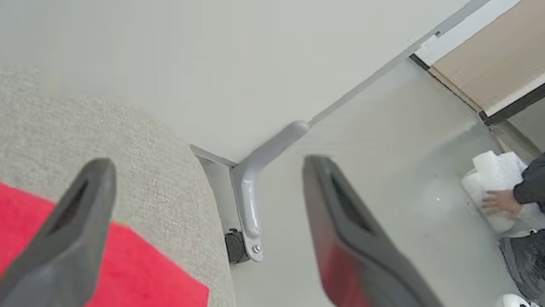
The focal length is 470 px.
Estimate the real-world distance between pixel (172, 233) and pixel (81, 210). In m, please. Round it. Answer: They're about 0.22 meters apart.
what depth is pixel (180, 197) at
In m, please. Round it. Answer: The depth is 0.33 meters.
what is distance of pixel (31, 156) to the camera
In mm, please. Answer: Somewhere near 246 millimeters.
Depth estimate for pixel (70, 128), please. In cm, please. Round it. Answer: Approximately 28 centimeters.
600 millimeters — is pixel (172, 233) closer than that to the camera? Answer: Yes.
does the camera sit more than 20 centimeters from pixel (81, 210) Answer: No.
